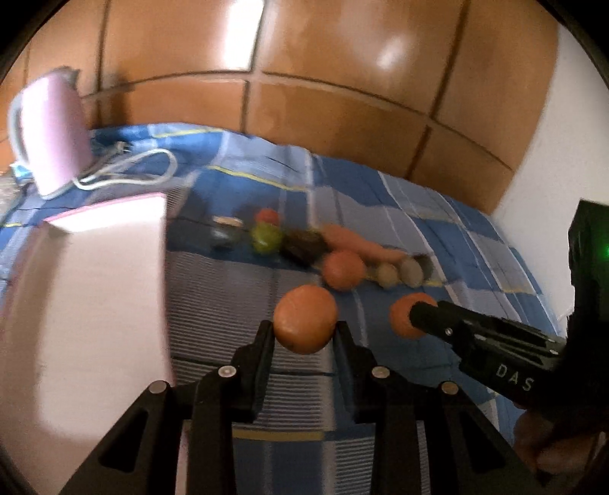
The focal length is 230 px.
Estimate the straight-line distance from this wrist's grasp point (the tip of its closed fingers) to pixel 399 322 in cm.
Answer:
7.8

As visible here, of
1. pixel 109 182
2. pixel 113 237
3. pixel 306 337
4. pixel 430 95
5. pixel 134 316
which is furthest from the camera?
pixel 430 95

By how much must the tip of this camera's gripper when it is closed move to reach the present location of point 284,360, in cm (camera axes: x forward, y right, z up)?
(2.9, -1.3, -3.4)

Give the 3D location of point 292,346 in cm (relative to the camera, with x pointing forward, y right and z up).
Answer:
(11.0, -0.5, -4.0)

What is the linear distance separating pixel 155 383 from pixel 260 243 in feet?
0.544

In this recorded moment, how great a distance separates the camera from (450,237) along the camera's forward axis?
332 millimetres

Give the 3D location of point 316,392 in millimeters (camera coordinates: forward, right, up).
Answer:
(146, 10, -88)

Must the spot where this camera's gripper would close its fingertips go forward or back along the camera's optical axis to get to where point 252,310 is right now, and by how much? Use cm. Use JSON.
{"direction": "forward", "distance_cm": 5.4}

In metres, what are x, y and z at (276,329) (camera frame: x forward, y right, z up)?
(0.113, -0.013, -0.032)

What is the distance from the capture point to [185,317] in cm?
16.4

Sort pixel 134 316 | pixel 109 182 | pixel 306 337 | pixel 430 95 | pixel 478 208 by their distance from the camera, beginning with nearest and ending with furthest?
pixel 306 337
pixel 134 316
pixel 109 182
pixel 430 95
pixel 478 208

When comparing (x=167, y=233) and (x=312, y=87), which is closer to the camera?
(x=167, y=233)

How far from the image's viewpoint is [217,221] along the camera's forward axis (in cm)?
21.2

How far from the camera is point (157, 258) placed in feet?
0.628

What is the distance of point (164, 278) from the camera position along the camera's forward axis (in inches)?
7.16

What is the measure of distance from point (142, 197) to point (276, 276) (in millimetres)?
178

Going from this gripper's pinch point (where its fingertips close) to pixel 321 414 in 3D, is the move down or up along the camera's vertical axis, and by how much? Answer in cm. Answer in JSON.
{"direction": "down", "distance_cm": 6.6}

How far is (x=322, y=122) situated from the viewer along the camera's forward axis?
15.93 inches

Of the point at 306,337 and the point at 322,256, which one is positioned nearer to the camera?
the point at 306,337

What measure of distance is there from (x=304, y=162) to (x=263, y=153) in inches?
2.82

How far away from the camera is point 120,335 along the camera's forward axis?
134mm

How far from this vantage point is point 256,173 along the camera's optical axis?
12.71 inches

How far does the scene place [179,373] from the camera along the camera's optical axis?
13.2cm

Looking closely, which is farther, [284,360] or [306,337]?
[284,360]

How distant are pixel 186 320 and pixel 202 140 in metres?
0.370

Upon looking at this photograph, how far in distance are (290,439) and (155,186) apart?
1.101 ft

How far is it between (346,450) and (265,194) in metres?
0.304
